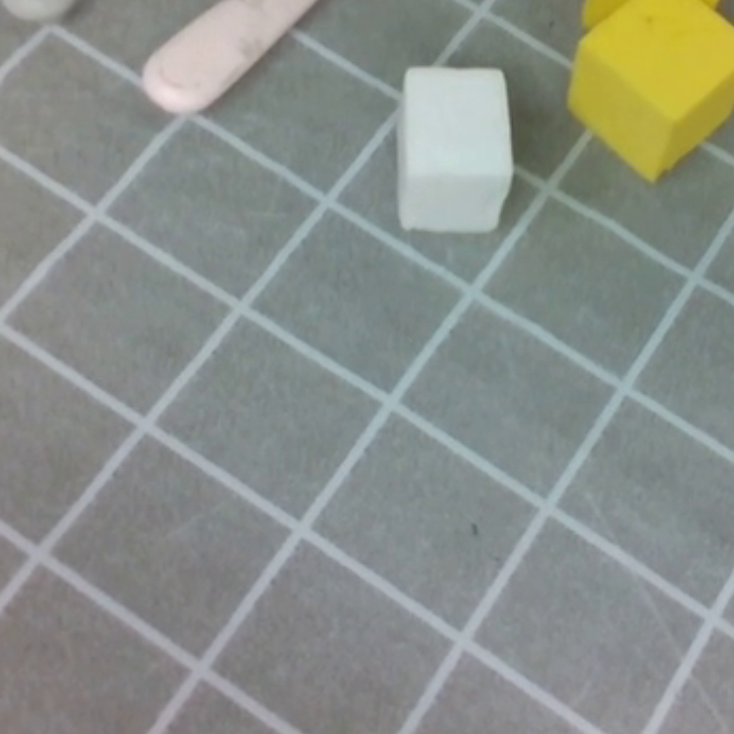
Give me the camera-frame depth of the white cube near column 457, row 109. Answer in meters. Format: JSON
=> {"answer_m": 0.337}
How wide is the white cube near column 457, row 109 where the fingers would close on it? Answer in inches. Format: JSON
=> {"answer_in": 1.1}
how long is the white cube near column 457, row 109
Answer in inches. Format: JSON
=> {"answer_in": 1.8}
